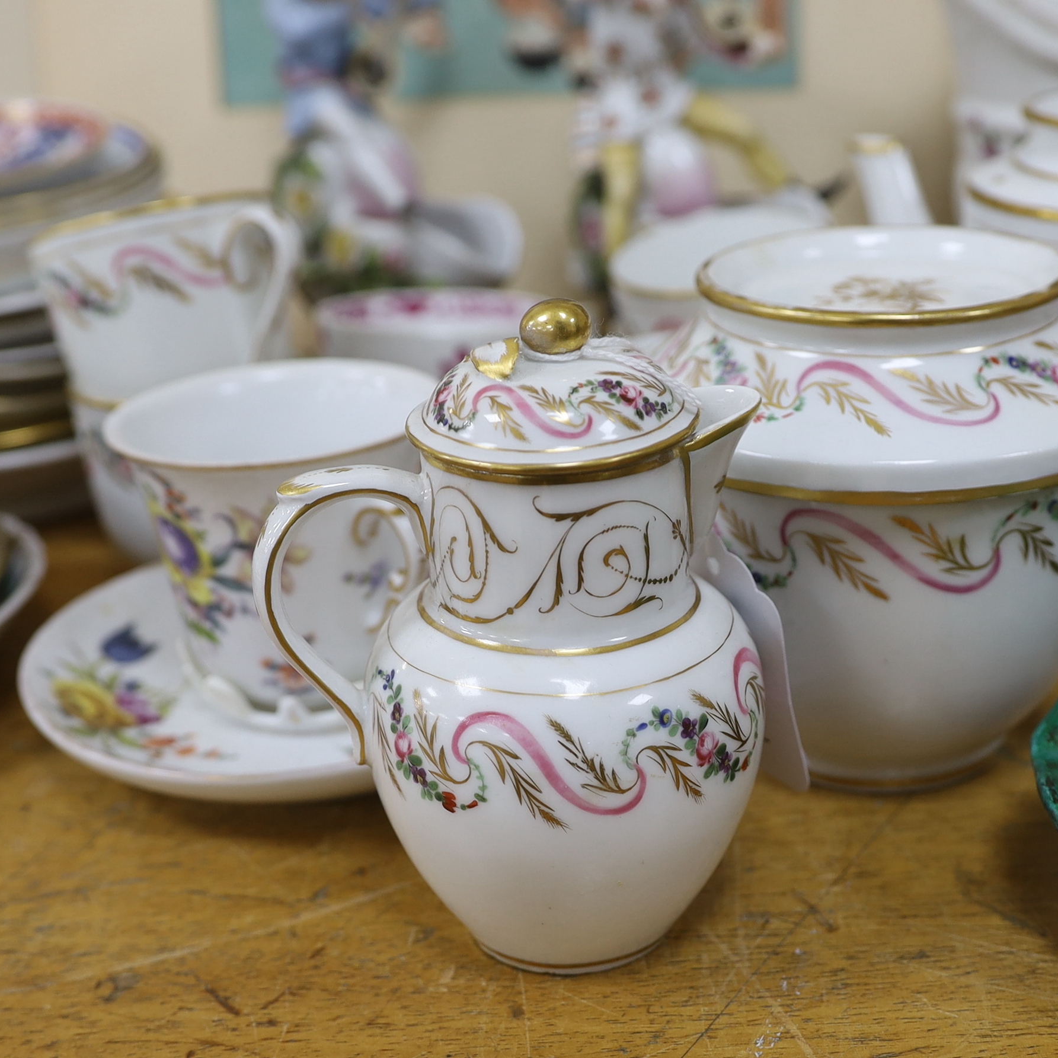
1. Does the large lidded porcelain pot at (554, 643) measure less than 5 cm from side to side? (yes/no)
no
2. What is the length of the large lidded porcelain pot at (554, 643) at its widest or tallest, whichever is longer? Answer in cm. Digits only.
15.1
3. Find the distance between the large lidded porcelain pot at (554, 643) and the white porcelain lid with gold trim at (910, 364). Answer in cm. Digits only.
12.2
